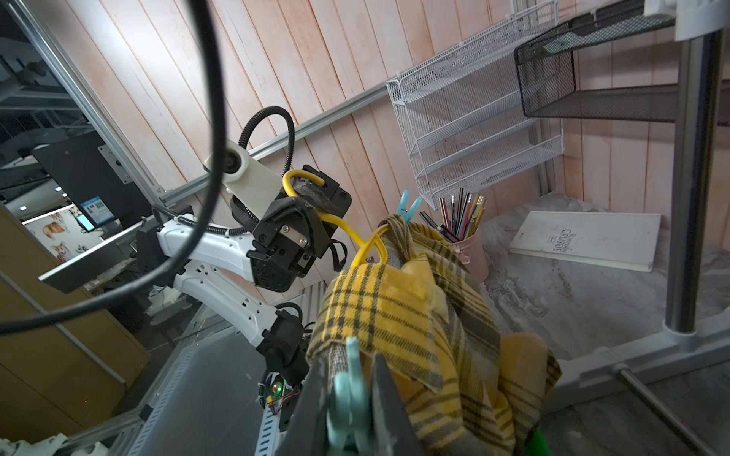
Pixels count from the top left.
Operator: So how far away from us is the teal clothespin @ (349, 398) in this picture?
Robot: It's 2.7 inches away.
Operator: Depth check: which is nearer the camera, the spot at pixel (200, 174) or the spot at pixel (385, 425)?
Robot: Pretty sure it's the spot at pixel (385, 425).
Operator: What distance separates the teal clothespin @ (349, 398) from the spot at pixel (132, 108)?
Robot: The distance is about 33.6 inches.
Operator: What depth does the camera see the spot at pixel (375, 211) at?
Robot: Depth: 30.7 inches.
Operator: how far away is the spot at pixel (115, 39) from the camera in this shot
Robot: 23.1 inches from the camera.
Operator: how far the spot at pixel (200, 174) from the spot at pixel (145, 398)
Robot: Best guess: 24.4 inches.
